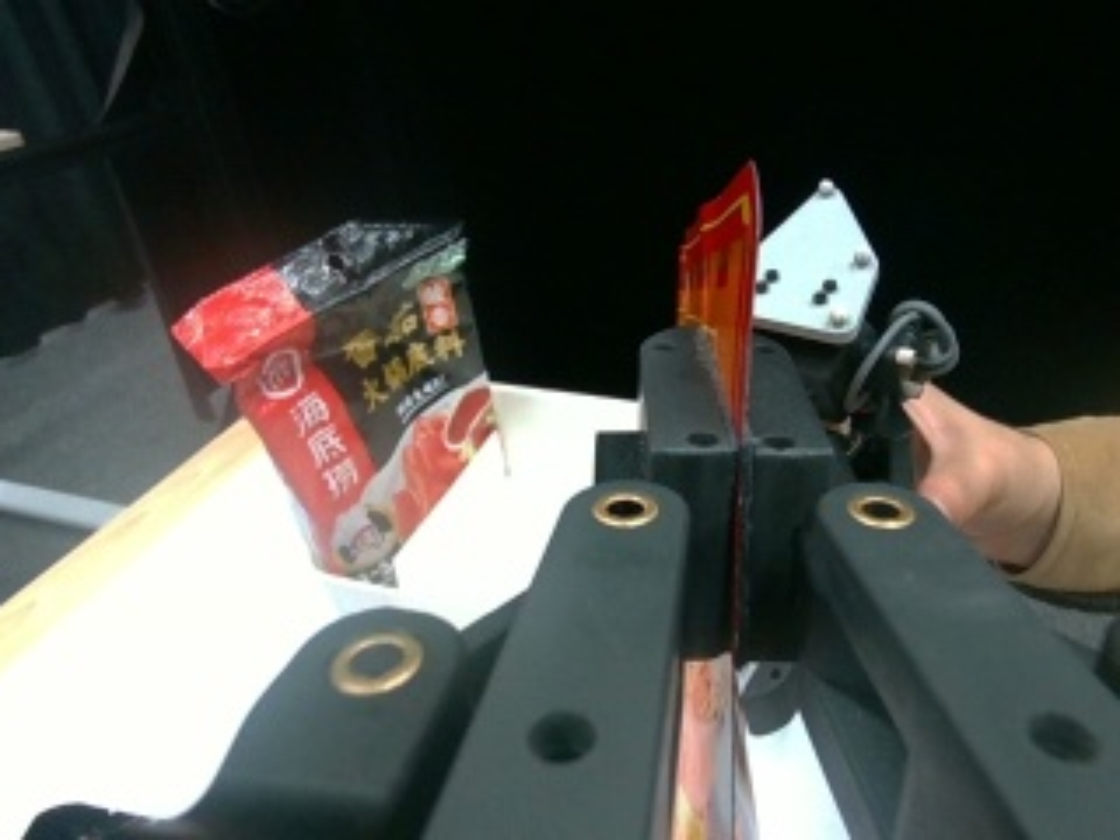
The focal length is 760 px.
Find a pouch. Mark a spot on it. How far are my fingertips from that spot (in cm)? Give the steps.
Where the fingertips would meet: at (691, 387), depth ≈ 10.8 cm
Pouch: at (351, 393), depth ≈ 39.2 cm
Ahead = object depth - fingertip depth = 39.2 - 10.8 = 28.4 cm
Right of the fingertips ≈ -16.3 cm
Down from the fingertips ≈ -0.9 cm
Distance = √(ahead² + right² + down²) = √(28.4² + (-16.3)² + (-0.9)²) = 32.8 cm
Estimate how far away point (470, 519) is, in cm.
47.5
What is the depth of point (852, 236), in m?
0.263
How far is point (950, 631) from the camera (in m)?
0.060
